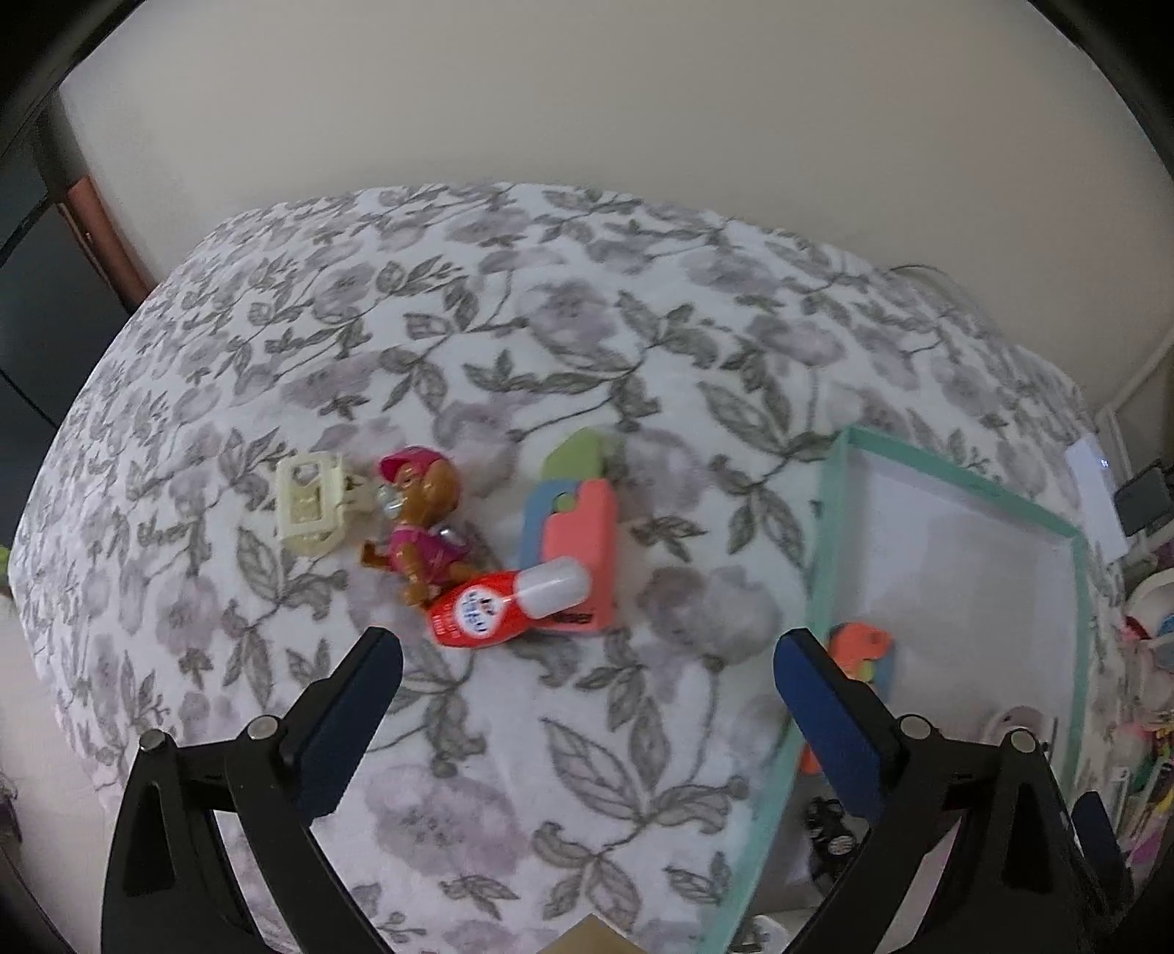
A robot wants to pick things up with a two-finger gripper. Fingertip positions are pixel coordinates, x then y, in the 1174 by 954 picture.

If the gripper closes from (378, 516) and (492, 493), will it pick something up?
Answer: Yes

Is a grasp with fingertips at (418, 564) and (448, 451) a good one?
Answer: No

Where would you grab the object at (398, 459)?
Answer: [[387, 608], [495, 538]]

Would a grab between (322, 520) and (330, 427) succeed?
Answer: No

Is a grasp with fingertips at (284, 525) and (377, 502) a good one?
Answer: Yes

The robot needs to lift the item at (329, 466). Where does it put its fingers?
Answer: [[290, 577], [363, 451]]

